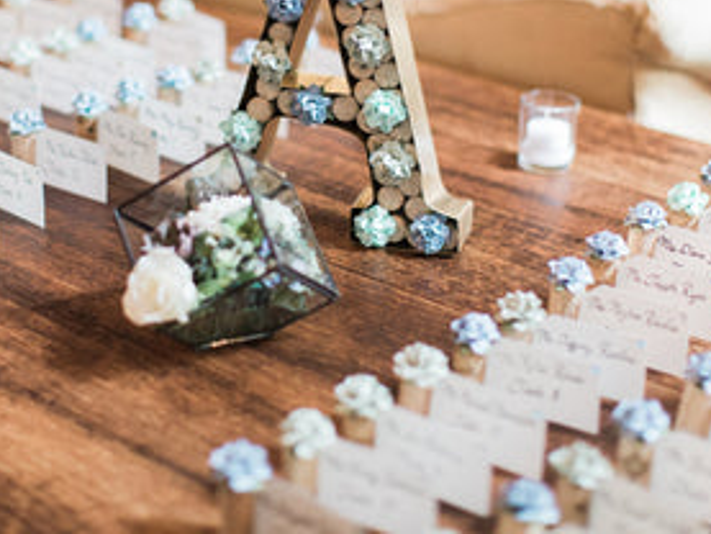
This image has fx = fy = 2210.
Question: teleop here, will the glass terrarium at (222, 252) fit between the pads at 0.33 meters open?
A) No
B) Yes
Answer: B

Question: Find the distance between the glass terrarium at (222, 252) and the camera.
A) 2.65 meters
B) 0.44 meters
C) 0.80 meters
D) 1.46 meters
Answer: D

